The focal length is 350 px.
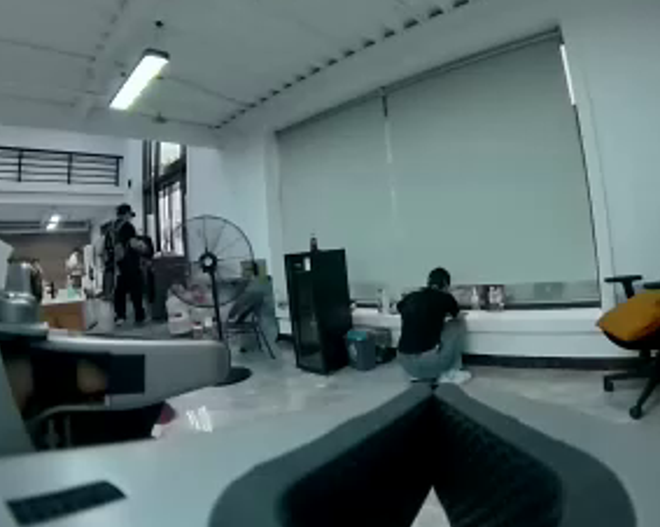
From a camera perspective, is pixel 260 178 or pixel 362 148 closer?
pixel 362 148

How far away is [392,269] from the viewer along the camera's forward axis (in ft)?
11.032

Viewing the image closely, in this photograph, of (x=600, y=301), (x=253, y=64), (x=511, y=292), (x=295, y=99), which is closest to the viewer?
(x=600, y=301)

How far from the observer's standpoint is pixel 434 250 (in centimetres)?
299.4

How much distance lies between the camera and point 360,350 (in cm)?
303.1

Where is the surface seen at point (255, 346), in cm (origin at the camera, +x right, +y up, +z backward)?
(-85.2, -92.7, -409.1)

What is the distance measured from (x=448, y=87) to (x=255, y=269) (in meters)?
3.140

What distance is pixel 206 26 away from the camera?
2559mm

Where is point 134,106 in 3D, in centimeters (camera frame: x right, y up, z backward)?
(-243.7, 177.4, -395.7)

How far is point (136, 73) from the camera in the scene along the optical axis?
2577 mm

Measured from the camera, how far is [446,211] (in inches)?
112.33

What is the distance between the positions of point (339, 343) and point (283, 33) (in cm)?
275.0

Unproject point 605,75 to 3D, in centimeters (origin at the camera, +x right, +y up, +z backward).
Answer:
(176.2, 125.0, -163.1)

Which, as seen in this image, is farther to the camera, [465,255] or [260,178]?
[260,178]

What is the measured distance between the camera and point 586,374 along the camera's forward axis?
1.958 metres

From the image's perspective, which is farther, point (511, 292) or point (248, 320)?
point (248, 320)

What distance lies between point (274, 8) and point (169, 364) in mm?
2982

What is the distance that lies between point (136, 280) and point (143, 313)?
463mm

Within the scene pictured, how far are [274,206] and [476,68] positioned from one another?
289.3 cm

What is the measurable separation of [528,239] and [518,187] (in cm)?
41.2

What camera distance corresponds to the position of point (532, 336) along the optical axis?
231.7cm

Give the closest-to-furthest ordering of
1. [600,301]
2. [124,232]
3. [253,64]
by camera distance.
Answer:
1. [600,301]
2. [253,64]
3. [124,232]

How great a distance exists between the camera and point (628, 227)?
1.692m
